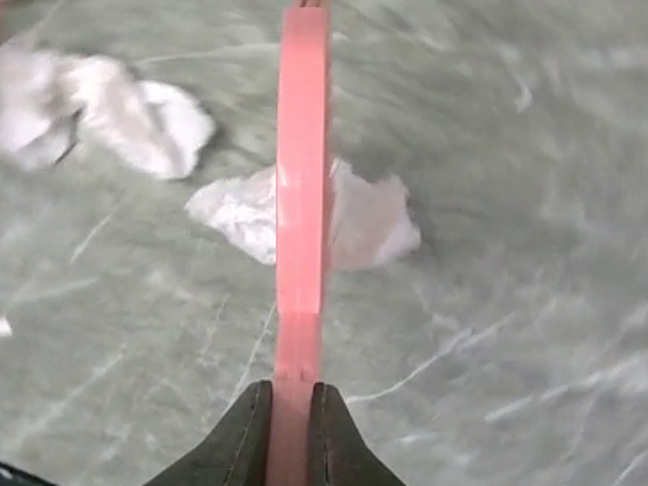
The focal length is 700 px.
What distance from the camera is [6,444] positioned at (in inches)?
13.82

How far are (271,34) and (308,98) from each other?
0.549ft

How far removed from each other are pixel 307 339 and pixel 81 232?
0.215 m

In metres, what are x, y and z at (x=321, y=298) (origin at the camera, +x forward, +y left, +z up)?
(0.144, 0.001, -0.011)

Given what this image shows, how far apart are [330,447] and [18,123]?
0.261 metres

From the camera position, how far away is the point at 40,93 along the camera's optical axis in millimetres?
307

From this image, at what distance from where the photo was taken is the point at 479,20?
11.90 inches

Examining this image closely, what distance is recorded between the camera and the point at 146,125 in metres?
0.311

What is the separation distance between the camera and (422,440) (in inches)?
13.94

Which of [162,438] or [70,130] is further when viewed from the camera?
[162,438]

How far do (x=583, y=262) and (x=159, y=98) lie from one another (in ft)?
0.678

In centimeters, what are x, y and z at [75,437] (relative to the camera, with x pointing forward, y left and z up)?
(35.0, 12.8, -10.0)

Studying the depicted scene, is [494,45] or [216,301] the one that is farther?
[216,301]

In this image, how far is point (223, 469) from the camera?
0.093m

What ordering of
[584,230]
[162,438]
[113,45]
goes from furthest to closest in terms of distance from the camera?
[162,438], [584,230], [113,45]

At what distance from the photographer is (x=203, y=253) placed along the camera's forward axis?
32.6 centimetres

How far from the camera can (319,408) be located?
0.402 feet

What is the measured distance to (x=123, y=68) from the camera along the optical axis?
305mm

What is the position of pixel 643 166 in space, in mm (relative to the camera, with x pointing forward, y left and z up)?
(319, -144, 34)

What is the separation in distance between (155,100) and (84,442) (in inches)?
6.96

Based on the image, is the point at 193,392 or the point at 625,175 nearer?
the point at 625,175

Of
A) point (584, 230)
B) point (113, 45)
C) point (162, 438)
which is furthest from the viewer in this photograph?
point (162, 438)

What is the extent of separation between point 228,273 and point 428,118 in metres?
0.114
